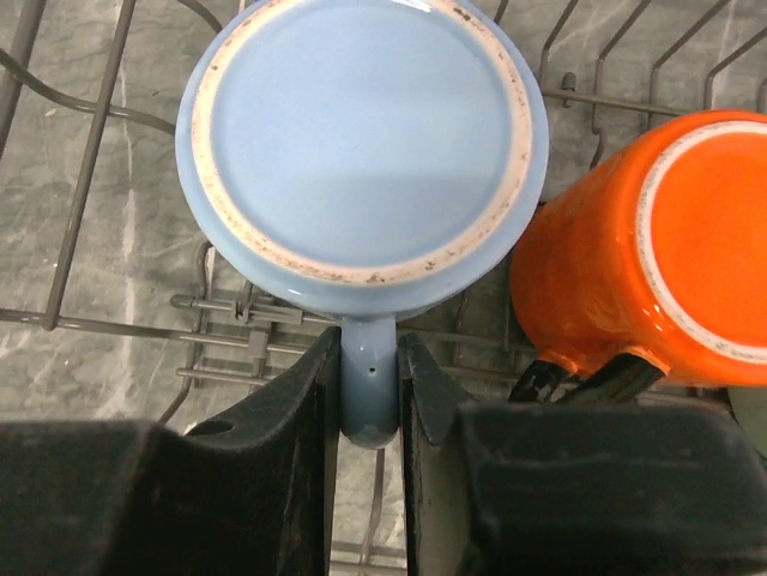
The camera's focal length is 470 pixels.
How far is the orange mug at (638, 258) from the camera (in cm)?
13.7
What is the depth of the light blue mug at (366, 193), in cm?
12.6
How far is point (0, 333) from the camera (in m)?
0.207
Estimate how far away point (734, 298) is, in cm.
12.9
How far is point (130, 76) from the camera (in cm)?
22.8
